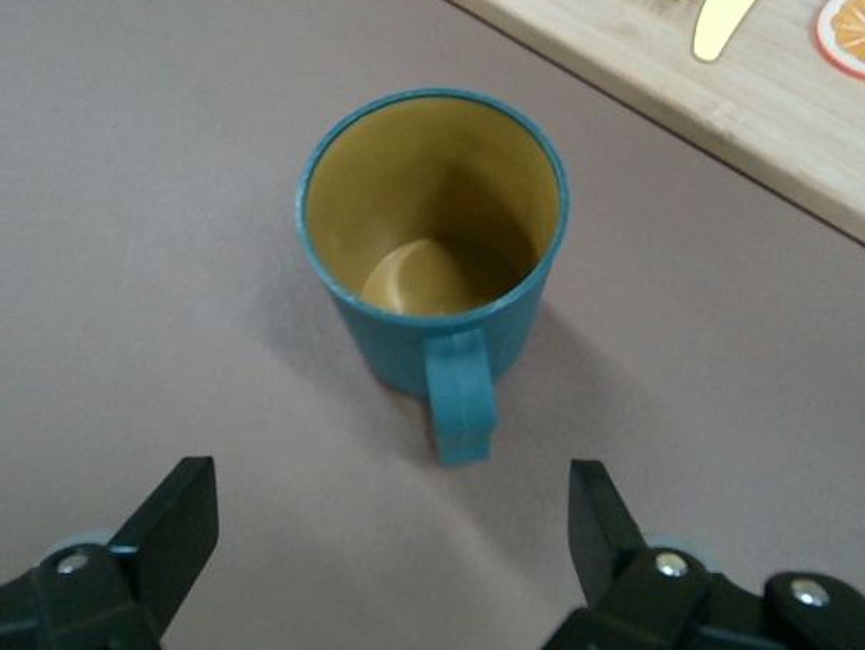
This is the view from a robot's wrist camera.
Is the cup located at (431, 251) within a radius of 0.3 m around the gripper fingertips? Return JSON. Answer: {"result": true}
